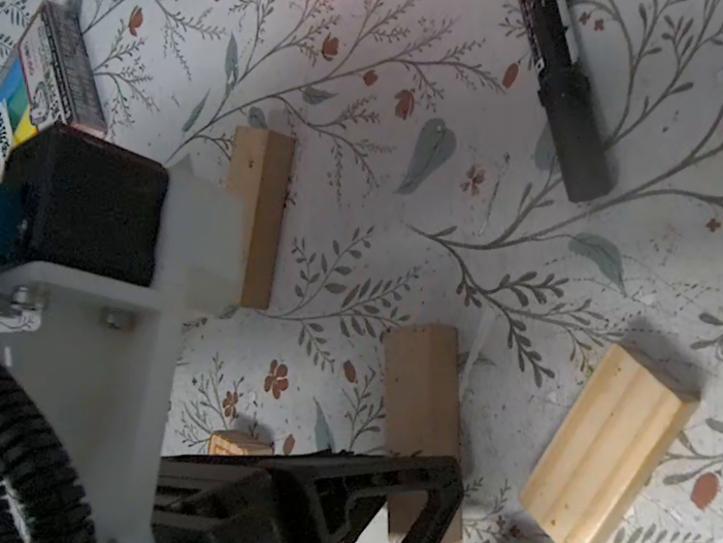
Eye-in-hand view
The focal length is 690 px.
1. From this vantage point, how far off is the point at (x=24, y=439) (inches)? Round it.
6 in, roughly.
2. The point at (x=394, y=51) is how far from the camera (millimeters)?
Roughly 302 mm from the viewpoint.
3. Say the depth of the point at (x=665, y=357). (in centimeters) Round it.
20 cm, roughly.
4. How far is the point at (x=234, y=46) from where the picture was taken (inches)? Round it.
Roughly 15 in from the viewpoint.
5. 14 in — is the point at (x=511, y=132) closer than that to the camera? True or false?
True
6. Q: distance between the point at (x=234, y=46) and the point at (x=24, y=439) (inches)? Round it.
Roughly 11 in.
